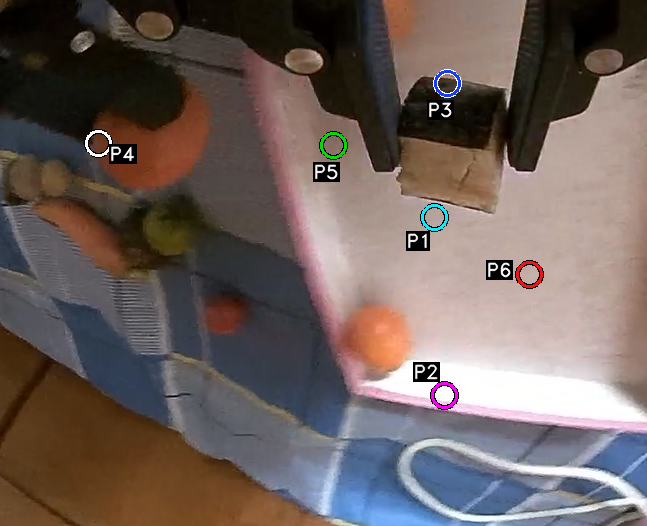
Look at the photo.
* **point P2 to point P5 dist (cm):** 14.9
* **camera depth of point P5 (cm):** 21.9
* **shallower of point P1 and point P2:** point P1
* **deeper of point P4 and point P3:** point P4
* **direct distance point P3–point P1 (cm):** 10.9
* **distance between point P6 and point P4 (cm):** 19.0
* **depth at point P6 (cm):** 21.9
